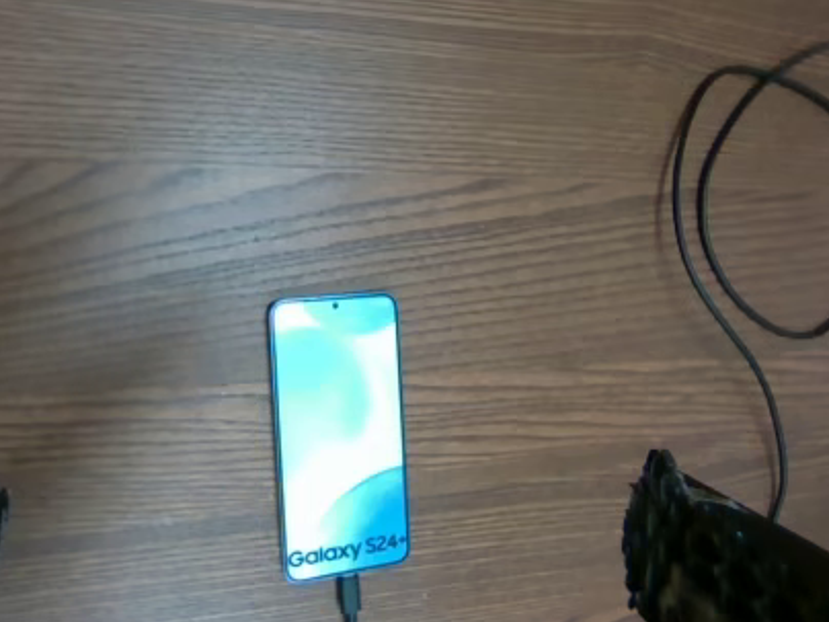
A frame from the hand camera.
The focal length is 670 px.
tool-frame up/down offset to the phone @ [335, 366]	down: 5.7 inches
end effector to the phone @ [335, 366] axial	9.5 inches
